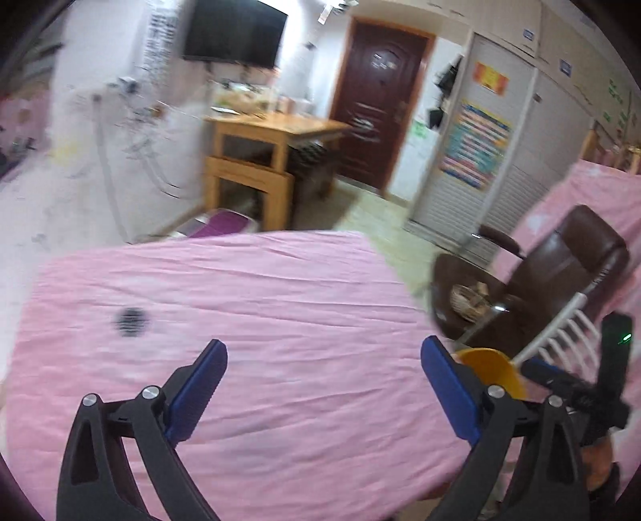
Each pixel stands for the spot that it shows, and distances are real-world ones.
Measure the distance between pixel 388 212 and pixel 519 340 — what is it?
1.90m

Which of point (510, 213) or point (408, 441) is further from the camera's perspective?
point (510, 213)

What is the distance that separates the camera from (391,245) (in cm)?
191.1

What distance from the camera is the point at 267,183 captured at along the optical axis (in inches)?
54.53

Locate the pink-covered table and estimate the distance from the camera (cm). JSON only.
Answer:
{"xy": [280, 305], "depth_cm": 27.2}

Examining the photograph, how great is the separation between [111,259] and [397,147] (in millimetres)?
2639

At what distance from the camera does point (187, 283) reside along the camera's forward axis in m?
0.26

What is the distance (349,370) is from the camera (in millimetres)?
228

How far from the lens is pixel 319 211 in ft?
6.74

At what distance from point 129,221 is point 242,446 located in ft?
4.71

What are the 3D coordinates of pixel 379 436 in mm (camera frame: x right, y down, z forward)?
(51, 144, 179)

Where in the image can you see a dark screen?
(236,34)

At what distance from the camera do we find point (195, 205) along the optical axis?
1552 mm

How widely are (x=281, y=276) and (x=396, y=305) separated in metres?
0.15

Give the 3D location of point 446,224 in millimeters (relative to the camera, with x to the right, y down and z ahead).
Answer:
(1141, -453, 2023)

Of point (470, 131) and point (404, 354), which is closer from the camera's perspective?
point (404, 354)

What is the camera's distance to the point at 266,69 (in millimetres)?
1433

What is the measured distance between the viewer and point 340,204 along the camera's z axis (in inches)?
88.53

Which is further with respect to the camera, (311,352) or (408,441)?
(311,352)
